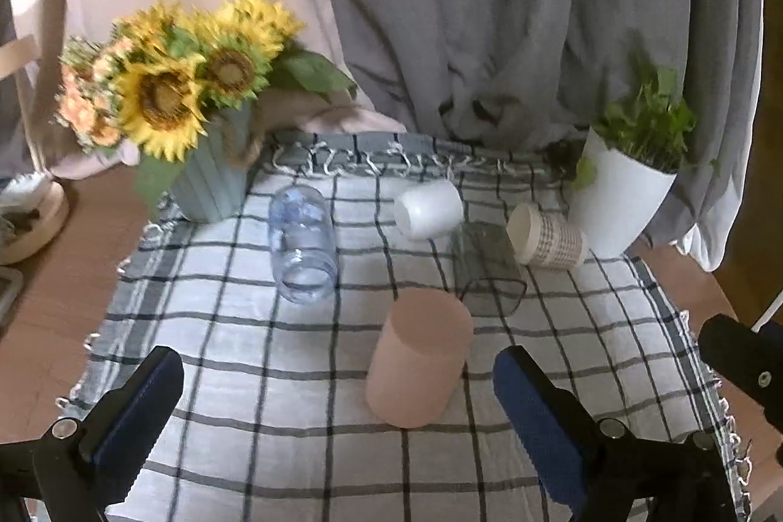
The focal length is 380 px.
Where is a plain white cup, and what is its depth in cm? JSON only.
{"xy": [425, 211], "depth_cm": 41.6}
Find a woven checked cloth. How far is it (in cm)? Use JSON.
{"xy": [272, 502], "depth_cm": 23.3}
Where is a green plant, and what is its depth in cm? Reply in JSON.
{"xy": [647, 128], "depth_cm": 34.5}
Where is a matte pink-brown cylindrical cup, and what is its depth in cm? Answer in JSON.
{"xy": [425, 339], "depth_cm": 22.9}
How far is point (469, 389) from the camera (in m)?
0.31
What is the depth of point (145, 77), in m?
0.27
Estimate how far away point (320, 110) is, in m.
0.56
